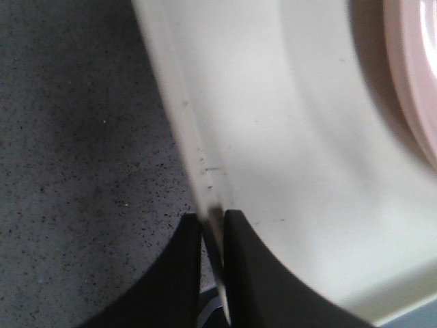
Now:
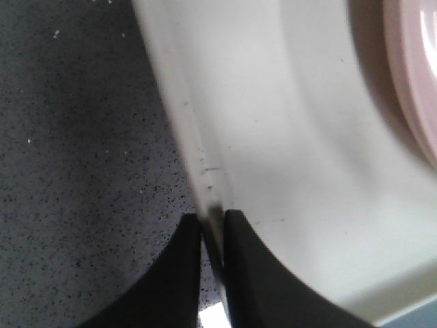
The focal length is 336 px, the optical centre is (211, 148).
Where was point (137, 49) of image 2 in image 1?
out of view
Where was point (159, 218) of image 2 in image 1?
[122, 148]
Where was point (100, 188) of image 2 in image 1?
[63, 119]
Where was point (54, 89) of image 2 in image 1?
[19, 24]
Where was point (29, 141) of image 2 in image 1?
out of view
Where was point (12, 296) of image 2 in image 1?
out of view
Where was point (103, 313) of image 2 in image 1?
on the gripper
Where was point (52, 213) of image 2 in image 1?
[17, 143]
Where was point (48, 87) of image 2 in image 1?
[14, 23]
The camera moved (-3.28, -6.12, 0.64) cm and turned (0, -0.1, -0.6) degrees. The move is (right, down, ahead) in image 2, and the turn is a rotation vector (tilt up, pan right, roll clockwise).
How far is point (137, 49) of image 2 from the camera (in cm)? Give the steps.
Same point in image 1: out of view, so can't triangulate
Depth by eye ≈ 30.8 cm
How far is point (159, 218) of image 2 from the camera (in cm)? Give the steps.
Same point in image 1: (122, 148)
Lens distortion: small
With the camera's turn undone = (122, 148) rotated by (0, 0.1, 0.6) degrees = (123, 147)
Shift in y = 147 − 218 = -71 px
Pixels from centre = 147 − 148 = -1 px
Depth = (focal length × move down − pixels from centre × move ahead) ÷ shift = (336 × (-6.12) − (-1) × 0.64) ÷ (-71) = (-2056.32 − (-0.64)) ÷ (-71) = -2055.68 ÷ (-71) = 29.0 cm
